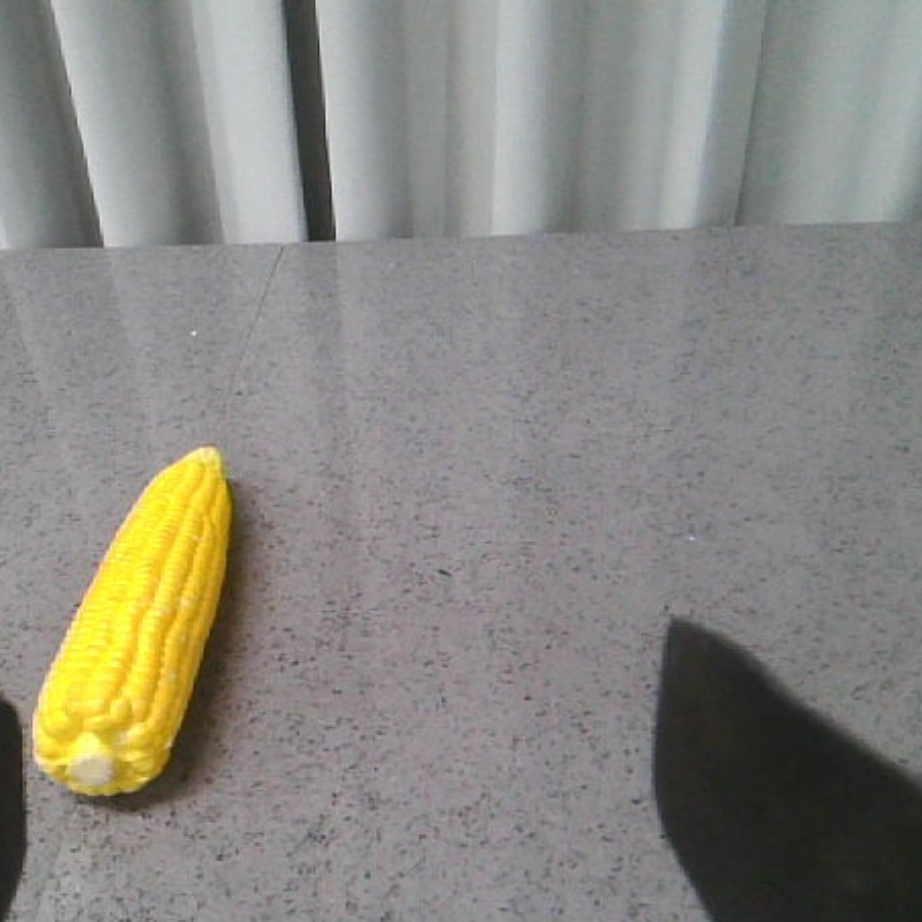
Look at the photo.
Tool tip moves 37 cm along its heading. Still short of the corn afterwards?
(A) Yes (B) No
B
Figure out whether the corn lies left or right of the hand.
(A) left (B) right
A
